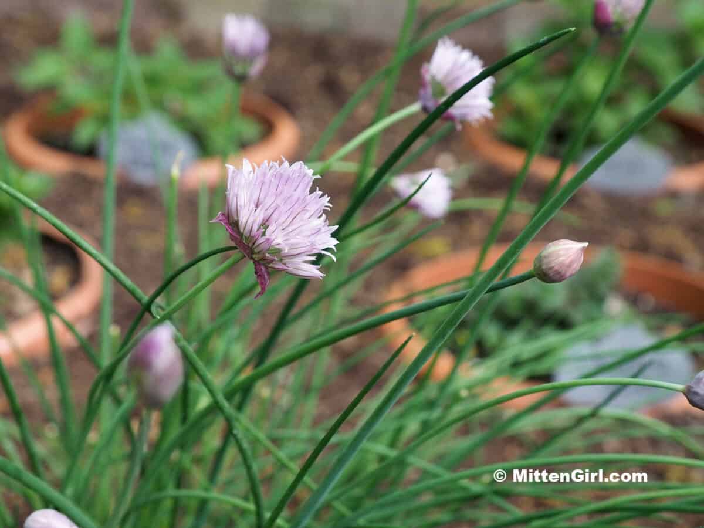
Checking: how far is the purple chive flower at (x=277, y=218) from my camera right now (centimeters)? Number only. 33.2
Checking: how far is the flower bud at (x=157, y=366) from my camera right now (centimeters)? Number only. 33.7
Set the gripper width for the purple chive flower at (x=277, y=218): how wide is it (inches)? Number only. 1.4
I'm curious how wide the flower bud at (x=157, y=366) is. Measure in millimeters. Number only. 15
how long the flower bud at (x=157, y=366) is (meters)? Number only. 0.023
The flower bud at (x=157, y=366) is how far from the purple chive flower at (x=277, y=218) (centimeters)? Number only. 5.3
